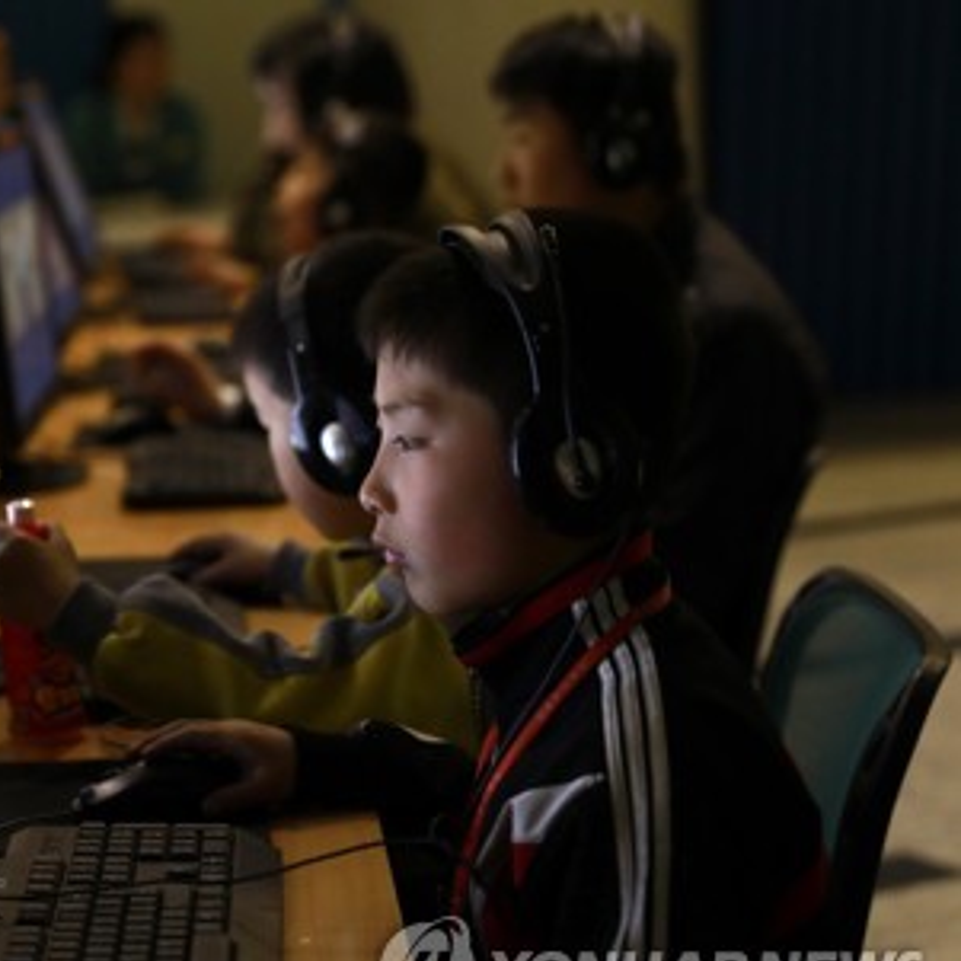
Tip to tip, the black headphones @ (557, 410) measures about 0.18 metres.
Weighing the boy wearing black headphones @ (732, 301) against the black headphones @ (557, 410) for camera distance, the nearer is the black headphones.
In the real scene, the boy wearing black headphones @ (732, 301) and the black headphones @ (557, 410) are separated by 0.95 metres, point to point.
